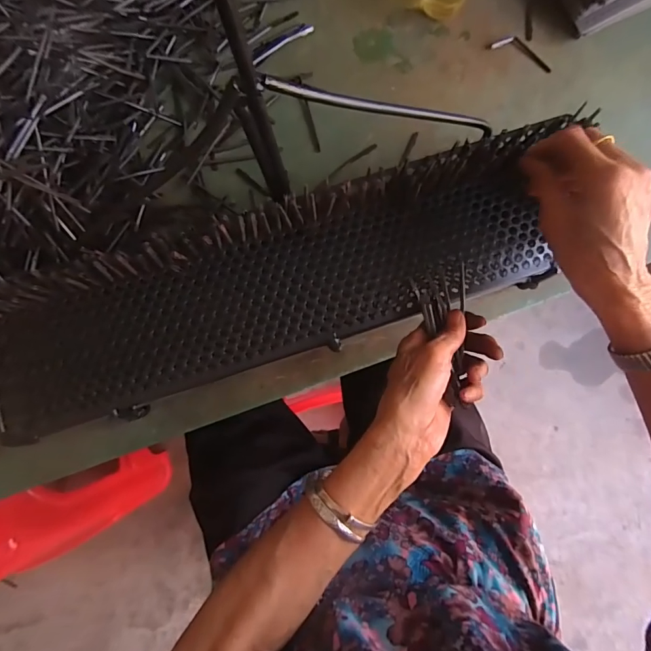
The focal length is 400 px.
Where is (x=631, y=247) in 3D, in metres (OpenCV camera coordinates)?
(0.209, -0.054, 0.264)

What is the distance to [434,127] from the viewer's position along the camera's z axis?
1.516 ft

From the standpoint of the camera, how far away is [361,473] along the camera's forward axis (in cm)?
29.6

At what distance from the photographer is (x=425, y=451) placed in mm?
298

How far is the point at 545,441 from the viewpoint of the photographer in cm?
103.6

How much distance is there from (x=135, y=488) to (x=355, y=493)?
83.3cm

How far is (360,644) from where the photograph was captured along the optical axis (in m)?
0.28

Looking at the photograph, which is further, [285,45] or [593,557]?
[593,557]

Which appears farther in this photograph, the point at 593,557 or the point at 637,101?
the point at 593,557

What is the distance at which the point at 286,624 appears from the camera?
30.8cm

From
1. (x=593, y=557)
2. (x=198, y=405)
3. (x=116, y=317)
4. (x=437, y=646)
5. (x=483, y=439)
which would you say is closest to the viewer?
(x=437, y=646)

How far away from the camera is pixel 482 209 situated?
37.8 centimetres

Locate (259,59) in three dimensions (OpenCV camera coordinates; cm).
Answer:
(-8.0, -32.3, 46.8)

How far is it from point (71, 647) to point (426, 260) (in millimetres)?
1273

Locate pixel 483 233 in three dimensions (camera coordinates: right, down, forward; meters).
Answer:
(0.151, -0.089, 0.372)

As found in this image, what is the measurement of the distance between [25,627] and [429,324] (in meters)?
1.28

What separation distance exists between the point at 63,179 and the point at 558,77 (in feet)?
1.96

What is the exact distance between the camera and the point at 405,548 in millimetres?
367

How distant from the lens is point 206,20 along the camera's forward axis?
466 mm

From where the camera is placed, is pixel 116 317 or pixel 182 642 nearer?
pixel 182 642

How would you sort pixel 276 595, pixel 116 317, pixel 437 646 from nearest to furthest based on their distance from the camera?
pixel 437 646, pixel 276 595, pixel 116 317

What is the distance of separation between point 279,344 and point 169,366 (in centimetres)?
10.0

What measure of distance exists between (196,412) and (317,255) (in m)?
0.22
